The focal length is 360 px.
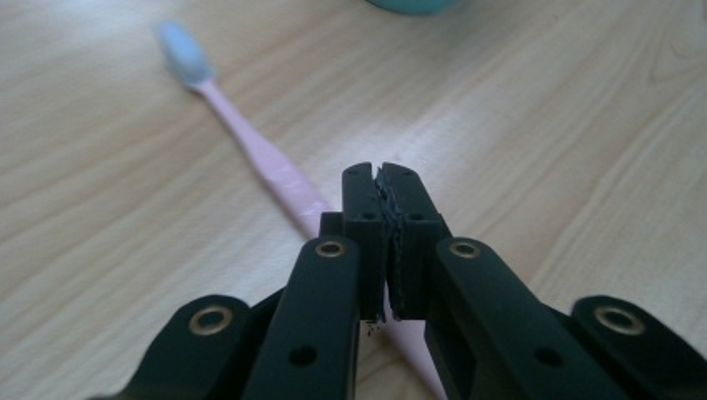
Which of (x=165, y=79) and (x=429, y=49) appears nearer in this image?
(x=165, y=79)

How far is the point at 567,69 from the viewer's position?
0.587ft

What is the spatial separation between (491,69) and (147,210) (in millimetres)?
161

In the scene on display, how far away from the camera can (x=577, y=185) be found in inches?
5.87

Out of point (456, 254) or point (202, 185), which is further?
point (202, 185)

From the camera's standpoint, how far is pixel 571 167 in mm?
153

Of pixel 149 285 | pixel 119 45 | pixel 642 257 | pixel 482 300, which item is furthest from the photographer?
pixel 119 45

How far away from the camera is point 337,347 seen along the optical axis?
0.05 metres

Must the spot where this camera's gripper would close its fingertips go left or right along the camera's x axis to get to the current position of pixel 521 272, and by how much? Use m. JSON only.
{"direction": "right", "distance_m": 0.051}

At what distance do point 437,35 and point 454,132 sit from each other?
0.193 feet

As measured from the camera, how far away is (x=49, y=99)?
0.14 meters

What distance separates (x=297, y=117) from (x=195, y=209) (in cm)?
5.5

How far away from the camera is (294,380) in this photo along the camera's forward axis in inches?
1.86

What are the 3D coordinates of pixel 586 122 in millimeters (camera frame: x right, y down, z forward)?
(106, -36, 164)

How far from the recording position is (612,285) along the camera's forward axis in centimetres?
13.2

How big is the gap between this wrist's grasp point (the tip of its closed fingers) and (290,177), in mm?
44

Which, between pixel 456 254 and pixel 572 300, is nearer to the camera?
pixel 456 254

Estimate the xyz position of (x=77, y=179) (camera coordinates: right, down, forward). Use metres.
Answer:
(-0.100, -0.008, 0.130)

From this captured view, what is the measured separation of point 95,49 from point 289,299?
16.1 centimetres

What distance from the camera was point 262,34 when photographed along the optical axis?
6.67 inches

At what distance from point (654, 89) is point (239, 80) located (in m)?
0.20

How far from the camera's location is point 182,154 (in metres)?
0.14

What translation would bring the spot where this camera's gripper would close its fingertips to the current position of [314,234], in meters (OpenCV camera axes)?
(-0.023, 0.005, 0.014)

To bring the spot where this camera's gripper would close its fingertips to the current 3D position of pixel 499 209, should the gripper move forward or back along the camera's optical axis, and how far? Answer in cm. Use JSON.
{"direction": "forward", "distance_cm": 2.8}

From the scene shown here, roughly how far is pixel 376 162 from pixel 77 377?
118 mm

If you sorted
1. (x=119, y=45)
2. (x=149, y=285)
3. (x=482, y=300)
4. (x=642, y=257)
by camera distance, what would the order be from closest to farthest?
(x=482, y=300)
(x=149, y=285)
(x=642, y=257)
(x=119, y=45)

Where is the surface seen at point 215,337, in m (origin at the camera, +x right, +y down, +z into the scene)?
(-0.022, 0.022, 0.057)
